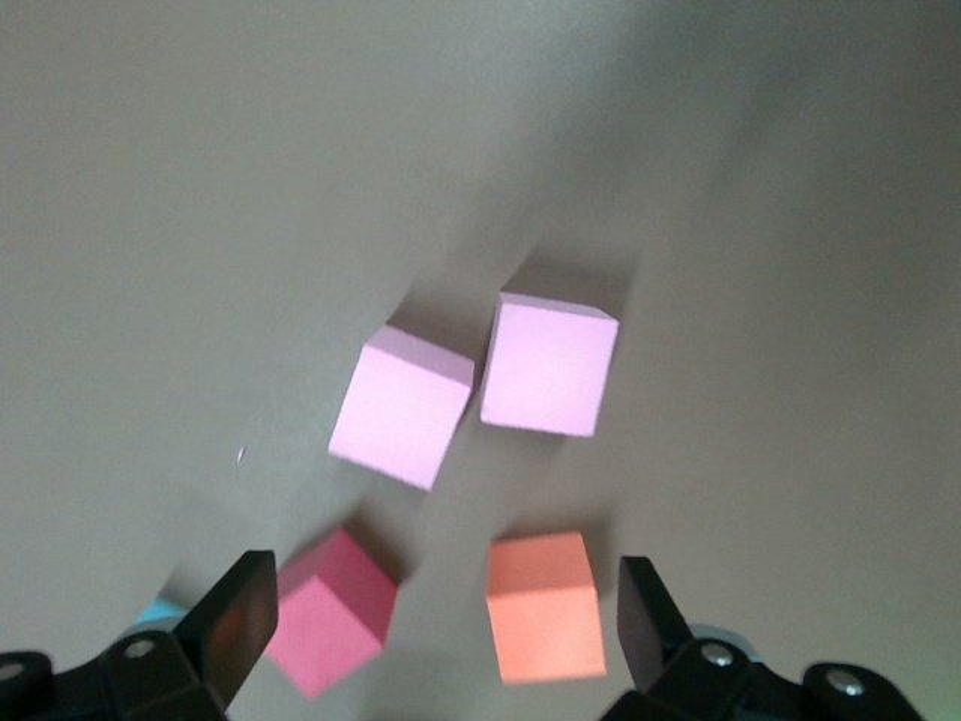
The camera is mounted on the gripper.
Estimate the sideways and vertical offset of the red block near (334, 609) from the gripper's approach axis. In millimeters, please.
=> left by 77 / down by 92
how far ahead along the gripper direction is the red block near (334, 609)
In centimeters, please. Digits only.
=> 16.2
